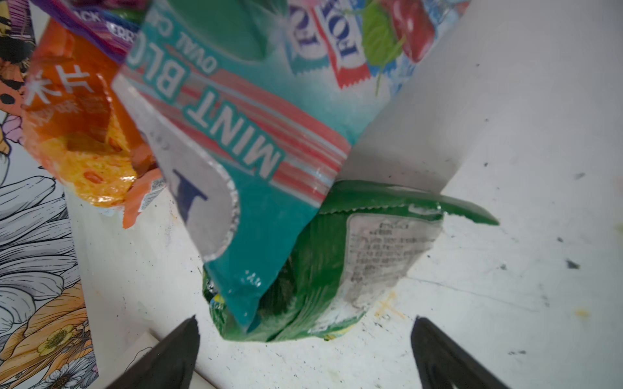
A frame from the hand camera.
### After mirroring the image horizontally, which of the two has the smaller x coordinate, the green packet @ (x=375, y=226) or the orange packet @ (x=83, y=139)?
The green packet

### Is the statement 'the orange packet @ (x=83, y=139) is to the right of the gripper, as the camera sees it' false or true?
False

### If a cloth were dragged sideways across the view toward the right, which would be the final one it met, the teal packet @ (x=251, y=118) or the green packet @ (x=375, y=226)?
The green packet

